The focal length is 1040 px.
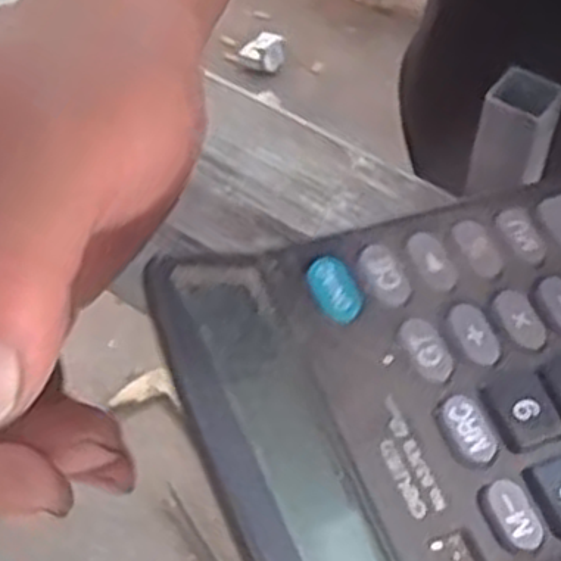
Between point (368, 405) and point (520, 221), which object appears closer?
point (368, 405)

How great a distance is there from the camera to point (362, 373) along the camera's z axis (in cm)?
23.7

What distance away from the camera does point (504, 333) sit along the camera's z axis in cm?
25.1

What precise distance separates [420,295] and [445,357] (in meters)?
0.018

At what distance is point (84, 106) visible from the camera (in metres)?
0.209

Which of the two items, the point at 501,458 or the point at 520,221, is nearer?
the point at 501,458

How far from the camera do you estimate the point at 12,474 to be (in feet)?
0.708

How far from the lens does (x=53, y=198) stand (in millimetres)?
204

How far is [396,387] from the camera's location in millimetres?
237

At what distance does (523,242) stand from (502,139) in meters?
0.090

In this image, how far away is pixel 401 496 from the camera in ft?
0.730

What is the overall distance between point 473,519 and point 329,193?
0.174 meters

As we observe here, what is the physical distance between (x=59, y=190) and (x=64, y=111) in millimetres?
16

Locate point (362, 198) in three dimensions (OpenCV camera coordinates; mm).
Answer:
(30, -29, 375)

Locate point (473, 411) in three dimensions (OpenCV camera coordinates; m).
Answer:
(0.044, 0.030, 0.237)

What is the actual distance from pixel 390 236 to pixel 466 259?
2.0 cm

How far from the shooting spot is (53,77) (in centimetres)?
21.3

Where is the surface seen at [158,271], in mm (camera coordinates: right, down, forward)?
(-27, -2, 226)

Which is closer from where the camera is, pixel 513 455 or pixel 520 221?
pixel 513 455

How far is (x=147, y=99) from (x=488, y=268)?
95 mm

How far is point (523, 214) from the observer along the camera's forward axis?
0.895 ft
